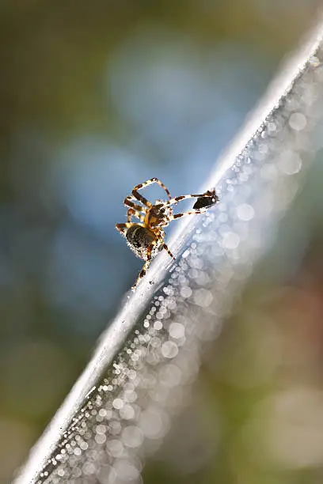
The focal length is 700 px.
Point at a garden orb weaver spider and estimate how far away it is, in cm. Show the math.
Location: (155, 221)
Opposite edges: (128, 245), (214, 190)
Size in the image = sqrt((214 - 128)**2 + (245 - 190)**2) = 102 px
Actual size ~ 1.6 cm
Depth = focal length * actual size / size in the image = 700 * 1.6 / 102 = 11.0 cm
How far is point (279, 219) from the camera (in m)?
0.051
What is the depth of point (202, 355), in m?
0.050
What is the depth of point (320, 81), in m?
0.057
